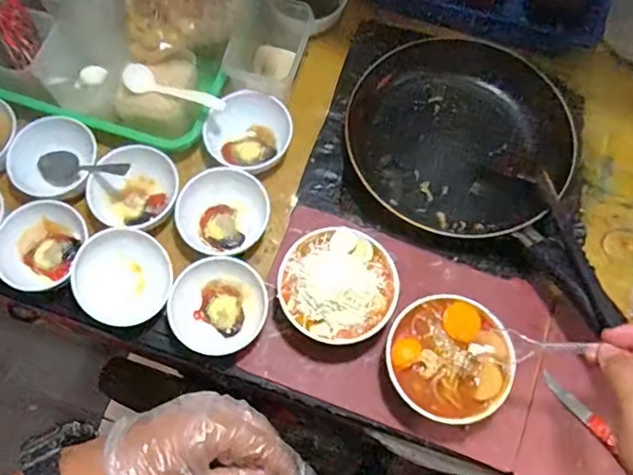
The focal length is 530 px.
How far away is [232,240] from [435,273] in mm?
216

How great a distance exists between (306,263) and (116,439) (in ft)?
0.709

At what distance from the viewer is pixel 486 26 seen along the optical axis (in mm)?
661

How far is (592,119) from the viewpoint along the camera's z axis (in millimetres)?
615

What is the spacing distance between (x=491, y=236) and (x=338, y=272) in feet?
0.546

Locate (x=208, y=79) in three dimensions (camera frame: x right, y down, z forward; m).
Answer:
(-0.122, -0.178, 0.590)

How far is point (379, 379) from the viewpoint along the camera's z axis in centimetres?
52.2

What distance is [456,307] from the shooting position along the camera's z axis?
1.605 feet

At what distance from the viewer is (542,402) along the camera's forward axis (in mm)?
519

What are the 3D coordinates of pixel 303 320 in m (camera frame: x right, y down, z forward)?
(-0.013, 0.075, 0.477)

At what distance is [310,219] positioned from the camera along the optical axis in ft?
1.895

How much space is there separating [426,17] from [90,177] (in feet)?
1.468

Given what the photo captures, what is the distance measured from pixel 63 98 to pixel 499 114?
0.482 metres

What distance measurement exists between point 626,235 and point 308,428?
23.93 inches

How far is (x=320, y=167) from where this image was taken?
0.599 meters

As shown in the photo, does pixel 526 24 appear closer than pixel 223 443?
No

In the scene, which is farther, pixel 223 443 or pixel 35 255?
pixel 35 255

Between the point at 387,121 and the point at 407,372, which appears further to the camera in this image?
the point at 387,121

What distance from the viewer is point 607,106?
620 mm

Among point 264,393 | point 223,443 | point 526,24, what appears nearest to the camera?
point 223,443

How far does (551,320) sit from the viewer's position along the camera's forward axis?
0.546 metres

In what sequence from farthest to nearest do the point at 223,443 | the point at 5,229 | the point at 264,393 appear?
the point at 264,393 → the point at 5,229 → the point at 223,443

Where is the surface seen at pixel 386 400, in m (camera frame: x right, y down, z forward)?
(0.067, 0.156, 0.514)
